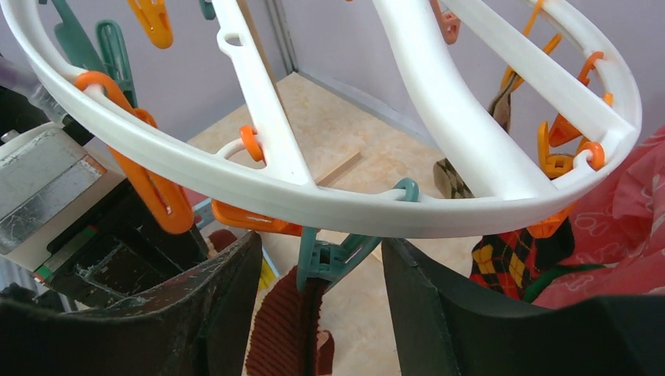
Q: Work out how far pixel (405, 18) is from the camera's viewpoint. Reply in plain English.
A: Roughly 0.149 metres from the viewpoint.
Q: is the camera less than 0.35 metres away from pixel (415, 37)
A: yes
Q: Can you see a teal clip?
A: yes
